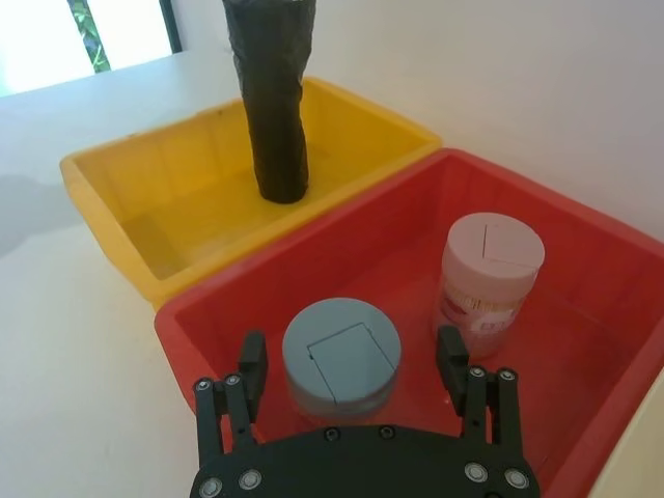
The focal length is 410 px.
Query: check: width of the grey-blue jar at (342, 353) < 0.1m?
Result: yes
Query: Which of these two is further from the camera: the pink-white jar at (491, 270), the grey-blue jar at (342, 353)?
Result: the pink-white jar
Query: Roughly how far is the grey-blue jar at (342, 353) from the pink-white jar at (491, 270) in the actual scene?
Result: 89mm
